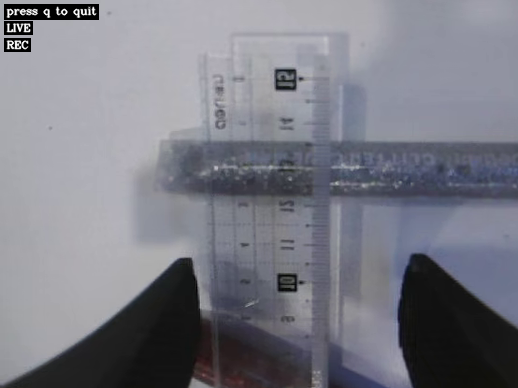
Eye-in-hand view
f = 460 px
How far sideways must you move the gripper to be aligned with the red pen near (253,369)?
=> left 0.012 m
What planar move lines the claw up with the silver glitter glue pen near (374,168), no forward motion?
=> right 0.019 m, up 0.028 m
